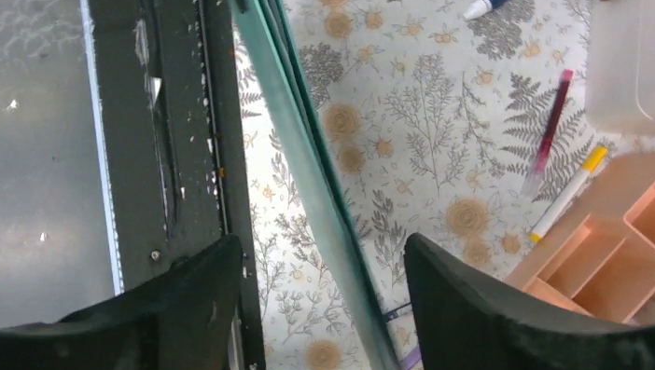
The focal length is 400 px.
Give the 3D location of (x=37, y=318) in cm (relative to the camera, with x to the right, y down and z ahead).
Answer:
(-32.9, 15.2, 44.9)

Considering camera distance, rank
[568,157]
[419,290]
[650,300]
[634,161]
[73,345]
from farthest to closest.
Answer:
1. [568,157]
2. [634,161]
3. [650,300]
4. [419,290]
5. [73,345]

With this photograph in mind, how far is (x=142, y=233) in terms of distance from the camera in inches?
17.49

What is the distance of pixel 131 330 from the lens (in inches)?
2.58

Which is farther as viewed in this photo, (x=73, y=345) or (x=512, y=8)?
(x=512, y=8)

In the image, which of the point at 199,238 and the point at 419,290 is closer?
the point at 419,290

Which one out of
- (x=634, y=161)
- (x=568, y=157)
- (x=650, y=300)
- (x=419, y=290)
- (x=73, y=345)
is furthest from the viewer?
(x=568, y=157)

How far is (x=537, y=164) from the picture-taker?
43.5 centimetres

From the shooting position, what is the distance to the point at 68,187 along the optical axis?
0.45m

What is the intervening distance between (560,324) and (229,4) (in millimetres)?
466

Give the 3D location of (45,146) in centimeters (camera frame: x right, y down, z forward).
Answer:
(-31.7, -4.3, 44.8)

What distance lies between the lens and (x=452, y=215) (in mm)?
439

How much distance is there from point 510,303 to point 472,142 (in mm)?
383

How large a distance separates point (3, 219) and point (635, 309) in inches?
25.45

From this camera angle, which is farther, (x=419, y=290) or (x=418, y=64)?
(x=418, y=64)

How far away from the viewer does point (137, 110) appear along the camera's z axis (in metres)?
0.45

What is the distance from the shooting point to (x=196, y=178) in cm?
44.5

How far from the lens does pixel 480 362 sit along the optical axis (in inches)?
3.03

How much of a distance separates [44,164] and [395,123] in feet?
1.29

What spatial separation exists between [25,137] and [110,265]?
173 millimetres

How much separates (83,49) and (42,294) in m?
0.28

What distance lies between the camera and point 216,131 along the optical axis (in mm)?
448

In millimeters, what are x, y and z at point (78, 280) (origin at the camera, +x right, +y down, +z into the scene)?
(-280, 107, 447)
